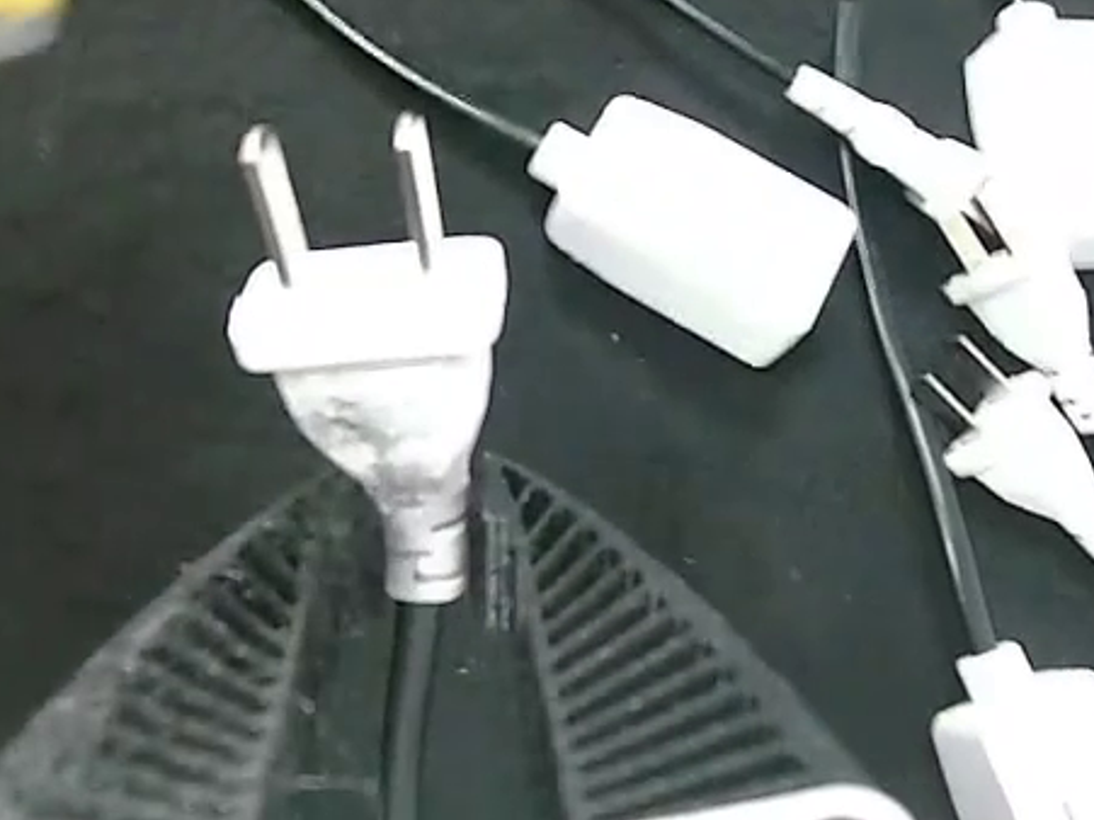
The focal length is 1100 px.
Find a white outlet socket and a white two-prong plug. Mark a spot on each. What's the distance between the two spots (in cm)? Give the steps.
White outlet socket: pixel (690, 226), depth: about 19.0 cm
White two-prong plug: pixel (369, 326), depth: about 10.1 cm
Gap across the image: about 4.8 cm
Depth gap = 19.0 - 10.1 = 8.9 cm
Distance = sqrt(gap across the image^2 + depth gap^2) = sqrt(4.8^2 + 8.9^2) = 10.1 cm
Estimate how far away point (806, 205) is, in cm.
19.4
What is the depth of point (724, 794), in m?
0.084
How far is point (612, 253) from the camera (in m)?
0.195
